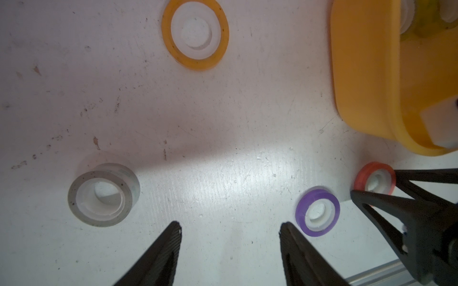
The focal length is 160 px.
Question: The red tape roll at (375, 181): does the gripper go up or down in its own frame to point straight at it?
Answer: Down.

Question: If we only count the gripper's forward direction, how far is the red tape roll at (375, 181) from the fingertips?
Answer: 92 mm.

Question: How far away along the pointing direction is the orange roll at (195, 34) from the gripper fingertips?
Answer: 97 mm.

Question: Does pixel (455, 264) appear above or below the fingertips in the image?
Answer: Below.

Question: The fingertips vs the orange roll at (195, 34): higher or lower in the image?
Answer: Lower.

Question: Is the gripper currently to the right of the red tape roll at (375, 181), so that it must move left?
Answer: No.

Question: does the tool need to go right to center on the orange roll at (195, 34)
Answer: No.

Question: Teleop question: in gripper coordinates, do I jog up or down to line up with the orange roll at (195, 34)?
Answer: Up.

